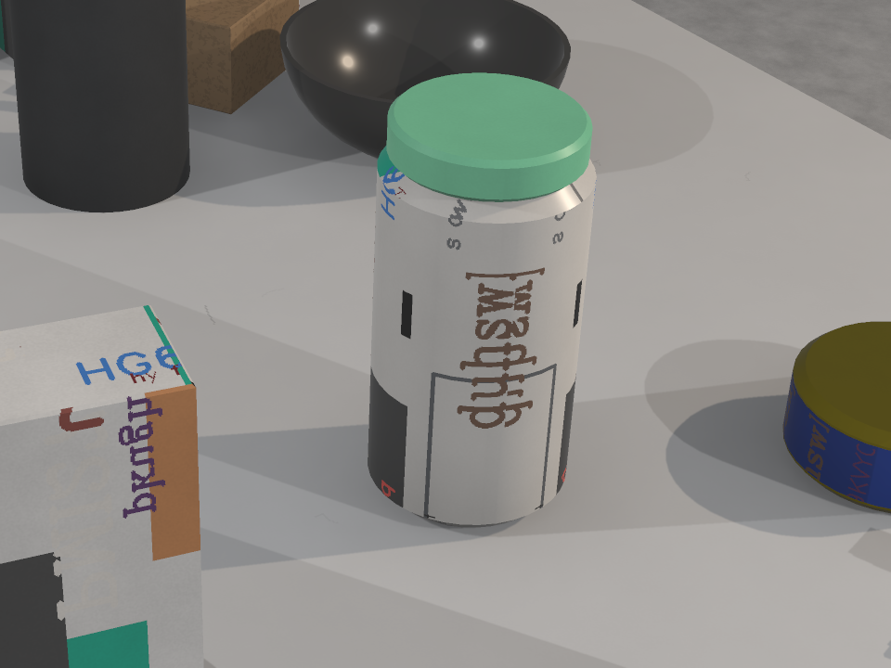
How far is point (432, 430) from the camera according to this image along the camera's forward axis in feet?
2.145

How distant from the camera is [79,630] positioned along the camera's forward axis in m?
0.480

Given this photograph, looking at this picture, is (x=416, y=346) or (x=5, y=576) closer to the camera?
(x=5, y=576)

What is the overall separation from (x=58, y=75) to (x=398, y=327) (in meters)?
0.257

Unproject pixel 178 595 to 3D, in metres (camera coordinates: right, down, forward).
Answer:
(-0.068, 0.066, 0.487)

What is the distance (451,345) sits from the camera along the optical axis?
2.076ft

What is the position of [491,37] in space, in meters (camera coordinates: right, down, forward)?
(0.023, -0.148, 0.958)

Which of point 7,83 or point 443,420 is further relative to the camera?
point 7,83

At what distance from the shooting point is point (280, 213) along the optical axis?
2.829ft

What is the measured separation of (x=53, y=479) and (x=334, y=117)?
1.447 feet

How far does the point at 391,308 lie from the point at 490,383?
0.042 meters

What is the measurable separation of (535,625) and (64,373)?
0.775 feet

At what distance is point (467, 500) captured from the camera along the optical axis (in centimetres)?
66.7

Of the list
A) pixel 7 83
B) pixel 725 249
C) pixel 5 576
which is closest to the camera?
pixel 5 576

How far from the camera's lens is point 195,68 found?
36.86 inches

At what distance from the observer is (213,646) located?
62.3cm

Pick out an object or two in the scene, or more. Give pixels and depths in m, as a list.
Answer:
- bowl [407,55]: 0.965 m
- jar [478,296]: 0.621 m

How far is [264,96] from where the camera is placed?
961mm
